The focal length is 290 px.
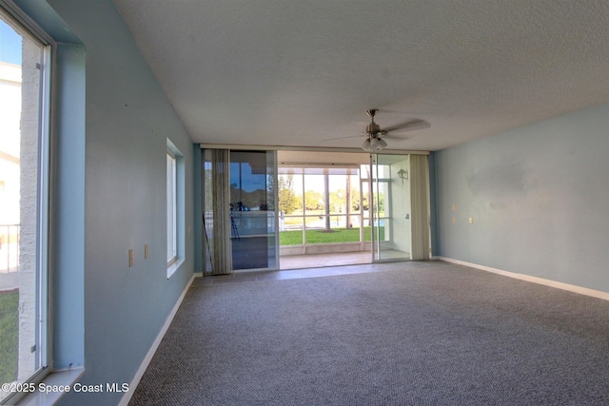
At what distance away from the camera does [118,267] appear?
5.67 feet

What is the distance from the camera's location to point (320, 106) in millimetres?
3531

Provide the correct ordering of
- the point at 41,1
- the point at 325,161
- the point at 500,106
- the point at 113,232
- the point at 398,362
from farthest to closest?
the point at 325,161, the point at 500,106, the point at 398,362, the point at 113,232, the point at 41,1

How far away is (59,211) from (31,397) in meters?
0.73

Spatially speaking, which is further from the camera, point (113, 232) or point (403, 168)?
point (403, 168)

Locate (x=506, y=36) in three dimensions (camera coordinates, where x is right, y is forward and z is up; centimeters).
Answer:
(147, 210, 121)

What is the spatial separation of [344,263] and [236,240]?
246 cm

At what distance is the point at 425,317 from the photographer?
3.20 m

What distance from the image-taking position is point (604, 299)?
141 inches

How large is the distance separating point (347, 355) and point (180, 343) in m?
1.52

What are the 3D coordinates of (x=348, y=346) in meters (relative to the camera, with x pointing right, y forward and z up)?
(0.39, 2.56, -1.27)

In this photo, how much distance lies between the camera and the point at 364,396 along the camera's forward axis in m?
1.89

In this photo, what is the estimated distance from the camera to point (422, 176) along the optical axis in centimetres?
651

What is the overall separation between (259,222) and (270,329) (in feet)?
9.76

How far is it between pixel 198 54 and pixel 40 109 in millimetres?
1338

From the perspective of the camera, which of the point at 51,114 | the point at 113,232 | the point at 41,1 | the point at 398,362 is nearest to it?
the point at 41,1

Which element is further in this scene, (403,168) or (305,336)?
(403,168)

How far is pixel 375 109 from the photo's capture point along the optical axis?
3627mm

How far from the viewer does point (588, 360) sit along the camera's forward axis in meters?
2.26

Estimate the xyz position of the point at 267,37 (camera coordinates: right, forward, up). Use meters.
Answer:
(-0.26, 2.08, 1.19)

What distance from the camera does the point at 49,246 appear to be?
1265mm

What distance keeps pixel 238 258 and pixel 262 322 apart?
2.67 meters

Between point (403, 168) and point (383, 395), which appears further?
point (403, 168)
